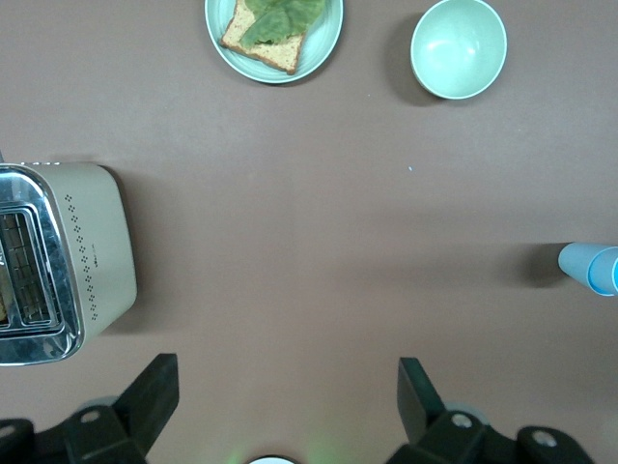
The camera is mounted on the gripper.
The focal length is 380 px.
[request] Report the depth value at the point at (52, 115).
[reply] 58.3 centimetres
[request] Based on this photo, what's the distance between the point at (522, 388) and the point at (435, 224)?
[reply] 35.3 centimetres
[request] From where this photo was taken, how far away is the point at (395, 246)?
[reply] 62.7 centimetres
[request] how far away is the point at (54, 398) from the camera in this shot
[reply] 67.6 centimetres
